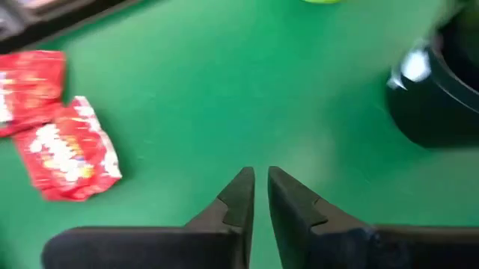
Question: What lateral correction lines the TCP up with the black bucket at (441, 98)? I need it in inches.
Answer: Should be 5.8 in to the right.

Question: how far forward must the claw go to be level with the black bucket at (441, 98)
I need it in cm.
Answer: About 9.0 cm along the axis.

